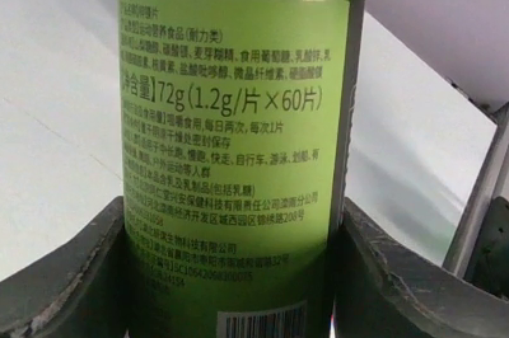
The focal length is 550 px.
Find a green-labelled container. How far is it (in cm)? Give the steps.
Location: (230, 155)
Edges: (120, 121), (352, 116)
Span in pixels = √((352 − 120)² + (121 − 116)²) = 232 px
Actual span ≈ 4.5 cm
Depth = focal length × actual span / span in pixels = 550 × 4.5 / 232 = 10.7 cm
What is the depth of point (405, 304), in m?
0.082
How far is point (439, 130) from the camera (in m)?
0.624
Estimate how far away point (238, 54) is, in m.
0.091
